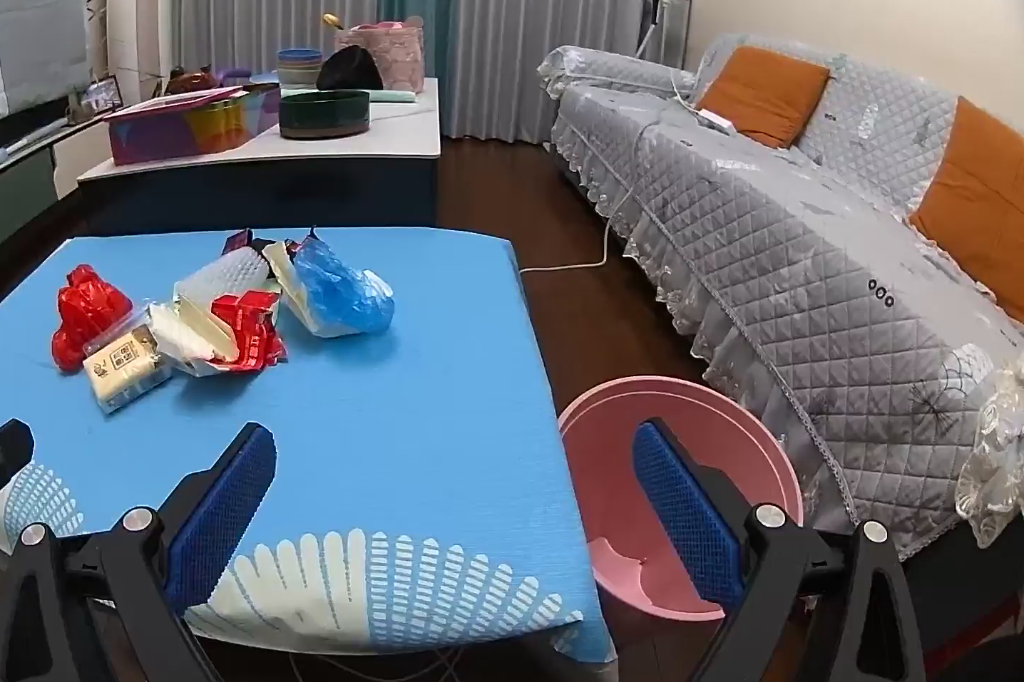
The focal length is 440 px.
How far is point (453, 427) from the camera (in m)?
0.30
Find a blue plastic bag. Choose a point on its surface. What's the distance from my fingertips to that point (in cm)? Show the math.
Where the fingertips would meet: pixel (456, 427), depth ≈ 12.9 cm
Blue plastic bag: pixel (348, 300), depth ≈ 34.7 cm
Ahead = object depth - fingertip depth = 34.7 - 12.9 = 21.8 cm
Right of the fingertips ≈ -8.6 cm
Down from the fingertips ≈ -4.2 cm
Distance = sqrt(ahead^2 + right^2 + down^2) = sqrt(21.8^2 + (-8.6)^2 + (-4.2)^2) = 23.8 cm
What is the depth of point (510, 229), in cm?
136.5
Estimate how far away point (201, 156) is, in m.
0.52
